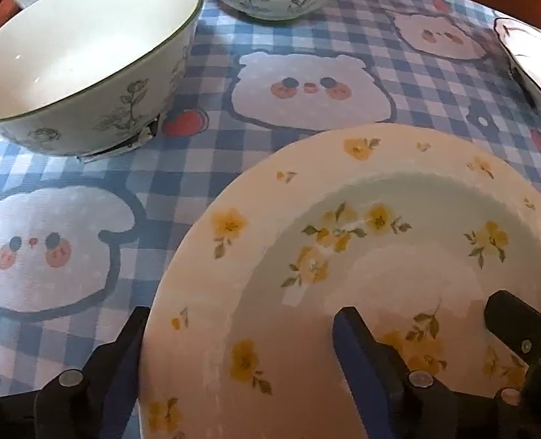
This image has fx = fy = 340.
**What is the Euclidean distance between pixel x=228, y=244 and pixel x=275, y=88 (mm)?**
roughly 121 mm

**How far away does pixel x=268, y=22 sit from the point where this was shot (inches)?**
Estimated at 9.0 in.

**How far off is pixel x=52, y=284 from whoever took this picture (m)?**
Around 0.131 m.

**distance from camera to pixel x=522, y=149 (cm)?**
Maybe 18.7 cm.

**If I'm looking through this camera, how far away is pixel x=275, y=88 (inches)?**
Close to 7.5 in.

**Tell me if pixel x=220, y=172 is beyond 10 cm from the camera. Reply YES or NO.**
YES.

